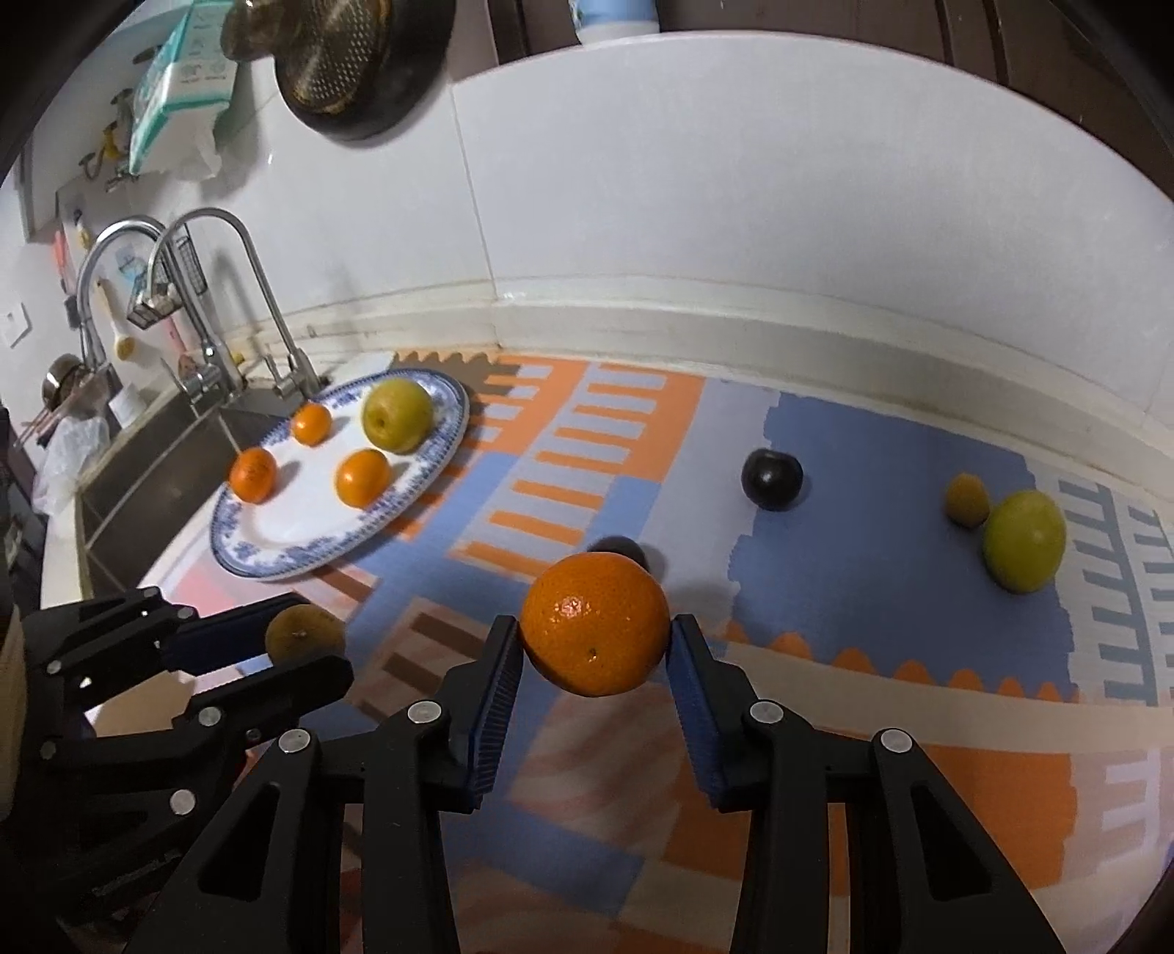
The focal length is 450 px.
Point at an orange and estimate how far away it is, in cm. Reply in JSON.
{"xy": [595, 623], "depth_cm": 10.7}
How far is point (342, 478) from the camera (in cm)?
23.5
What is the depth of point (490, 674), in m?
0.092
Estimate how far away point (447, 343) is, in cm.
40.3
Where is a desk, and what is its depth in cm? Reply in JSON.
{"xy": [880, 572], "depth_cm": 17.6}
